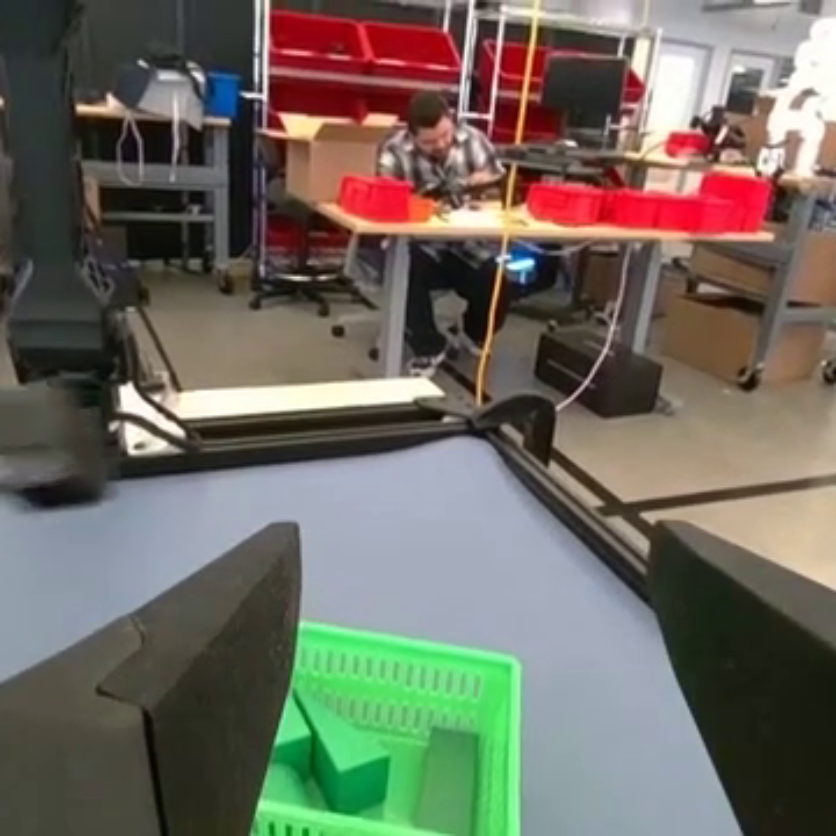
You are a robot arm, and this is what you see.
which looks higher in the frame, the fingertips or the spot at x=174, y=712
The fingertips are higher in the frame.
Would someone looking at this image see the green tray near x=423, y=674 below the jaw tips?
Yes.
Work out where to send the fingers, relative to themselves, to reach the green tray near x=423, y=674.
Head 0.0 in left, 7.8 in down and 8.4 in forward.
